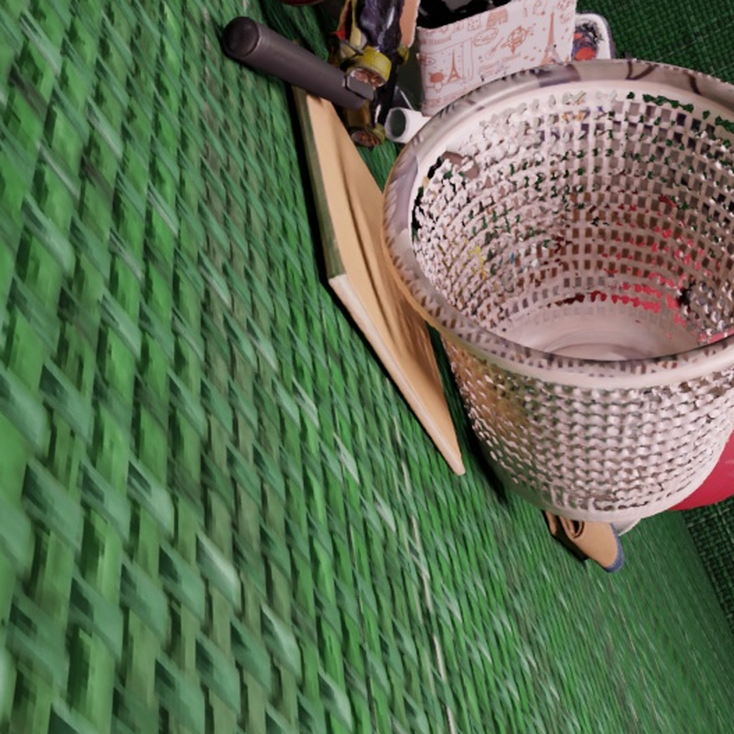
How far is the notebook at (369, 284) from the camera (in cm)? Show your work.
Opposite edges: (325, 102), (449, 466)
True span ≈ 20.3 cm
Span in the image = √((449 - 325)² + (466 - 102)²) = 385 px
Focal length ≈ 1280 px
Distance from the camera = focal length × true span / span in the image = 1280 × 20.3 / 385 = 67.5 cm
